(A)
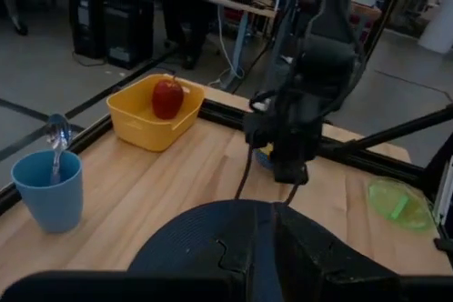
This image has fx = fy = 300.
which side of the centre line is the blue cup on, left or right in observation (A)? left
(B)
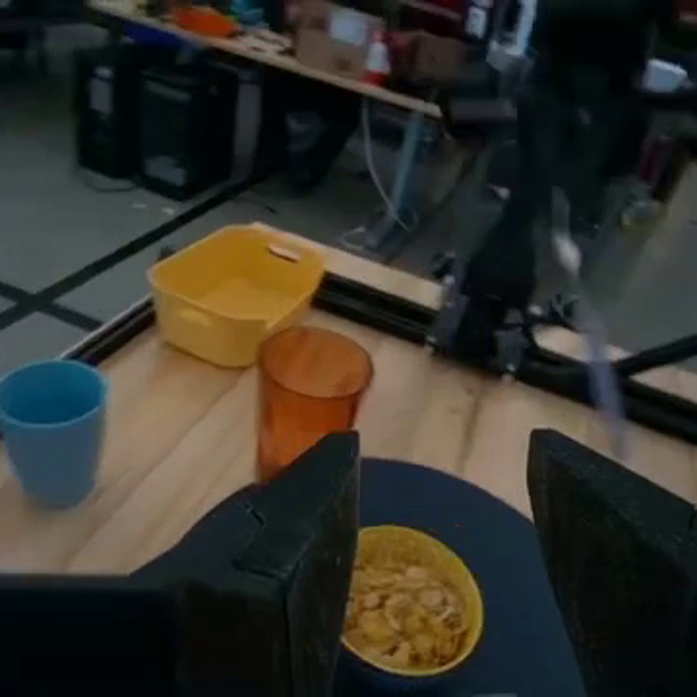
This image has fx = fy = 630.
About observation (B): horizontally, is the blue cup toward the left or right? left
